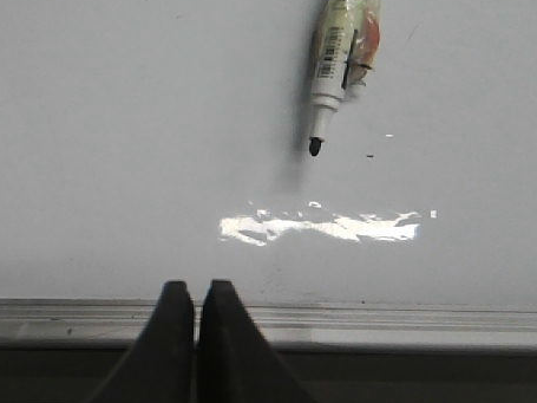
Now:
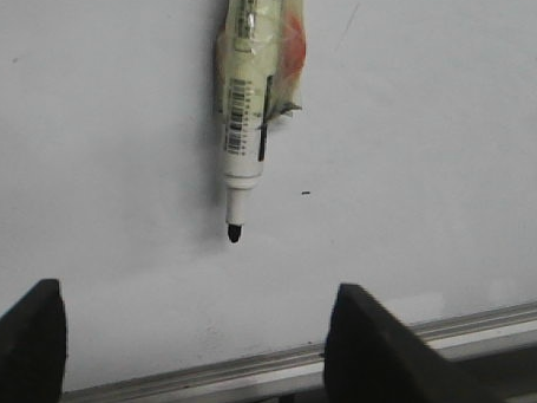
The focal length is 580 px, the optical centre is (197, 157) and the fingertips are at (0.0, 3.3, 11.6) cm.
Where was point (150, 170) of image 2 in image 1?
[252, 111]
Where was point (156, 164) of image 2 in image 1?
[258, 108]
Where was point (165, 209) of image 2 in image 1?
[258, 145]
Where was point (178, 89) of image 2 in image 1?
[284, 56]
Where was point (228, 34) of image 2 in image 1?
[329, 4]
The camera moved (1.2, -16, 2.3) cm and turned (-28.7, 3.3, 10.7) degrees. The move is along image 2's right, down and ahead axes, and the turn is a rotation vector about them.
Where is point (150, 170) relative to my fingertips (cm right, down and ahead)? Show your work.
Same point in image 1: (252, 111)
Lens distortion: small
With the camera's turn undone = (252, 111) rotated by (28.7, -3.3, -10.7) degrees = (183, -229)
Disparity in y = -229 - 170 = -399 px
Pixels from centre = -229 - 157 = -386 px
Depth = (focal length * move down - pixels from centre * move ahead) / disparity = (580 * (-16) - (-386) * 2.3) / (-399) = (-9280 - (-887.8)) / (-399) = -8392.2 / (-399) = 21.0 cm
Right of the camera = (x - centre x) * depth / focal length = (150 - 197) * 21.0 / 580 = -1.7 cm
Down from the camera = (y - centre y) * depth / focal length = (170 - 157) * 21.0 / 580 = 0.5 cm
Offset = (right, down, depth) - fingertips = (-1.7, 0.5, 21.0) - (0.0, 3.3, 11.6) = (-1.7, -2.8, 9.4) cm
Would the fingertips close on that exact spot? no
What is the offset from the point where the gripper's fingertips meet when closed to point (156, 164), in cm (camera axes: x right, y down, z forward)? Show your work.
Same point in image 1: (258, 108)
Lens distortion: small
With the camera's turn undone = (258, 108) rotated by (28.7, -3.3, -10.7) degrees = (189, -235)
Disparity in y = -235 - 164 = -399 px
Pixels from centre = -235 - 157 = -392 px
Depth = (focal length * move down - pixels from centre * move ahead) / disparity = (580 * (-16) - (-392) * 2.3) / (-399) = (-9280 - (-901.6)) / (-399) = -8378.4 / (-399) = 21.0 cm
Right of the camera = (x - centre x) * depth / focal length = (156 - 197) * 21.0 / 580 = -1.5 cm
Down from the camera = (y - centre y) * depth / focal length = (164 - 157) * 21.0 / 580 = 0.3 cm
Offset = (right, down, depth) - fingertips = (-1.5, 0.3, 21.0) - (0.0, 3.3, 11.6) = (-1.5, -3.0, 9.4) cm
Would the fingertips close on that exact spot? no
